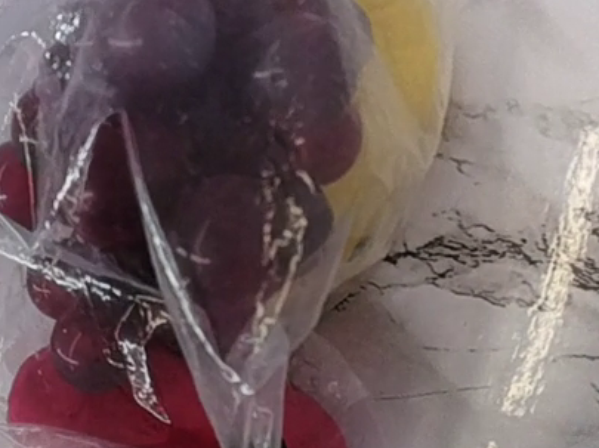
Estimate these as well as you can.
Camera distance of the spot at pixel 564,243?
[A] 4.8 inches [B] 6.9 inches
A
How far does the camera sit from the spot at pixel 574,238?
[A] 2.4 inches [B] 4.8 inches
B
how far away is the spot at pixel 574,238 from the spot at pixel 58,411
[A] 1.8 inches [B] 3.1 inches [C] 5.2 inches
C
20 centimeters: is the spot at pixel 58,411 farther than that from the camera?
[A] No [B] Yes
A
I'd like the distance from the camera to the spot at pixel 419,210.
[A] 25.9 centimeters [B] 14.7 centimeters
B
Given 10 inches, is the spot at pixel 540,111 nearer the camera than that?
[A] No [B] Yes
B
